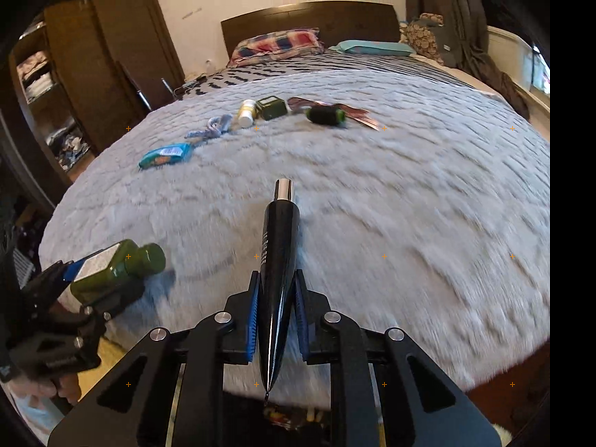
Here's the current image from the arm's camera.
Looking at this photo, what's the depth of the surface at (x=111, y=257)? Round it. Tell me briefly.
Close to 12cm.
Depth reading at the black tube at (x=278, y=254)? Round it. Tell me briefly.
11cm, roughly.
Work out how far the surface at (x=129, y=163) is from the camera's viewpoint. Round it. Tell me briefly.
About 35cm.
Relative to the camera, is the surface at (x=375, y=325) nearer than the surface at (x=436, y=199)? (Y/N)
Y
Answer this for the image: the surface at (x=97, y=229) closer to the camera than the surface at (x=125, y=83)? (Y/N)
Y
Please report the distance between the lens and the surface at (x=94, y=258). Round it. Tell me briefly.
Around 13cm.
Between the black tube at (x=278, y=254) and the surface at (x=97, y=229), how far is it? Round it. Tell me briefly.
Estimated: 27cm.
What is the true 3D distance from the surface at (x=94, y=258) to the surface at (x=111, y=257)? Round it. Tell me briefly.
Best guess: 3cm.
